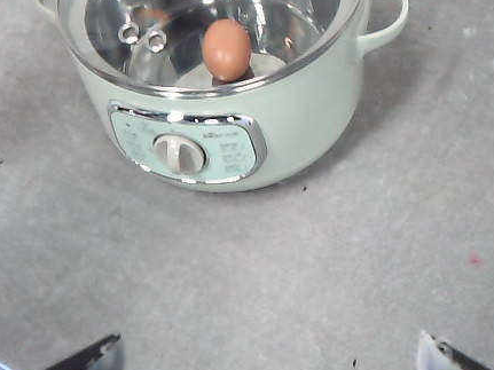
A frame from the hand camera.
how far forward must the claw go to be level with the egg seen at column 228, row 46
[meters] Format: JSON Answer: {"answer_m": 0.353}
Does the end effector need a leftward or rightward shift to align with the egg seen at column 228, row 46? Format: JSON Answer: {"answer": "left"}
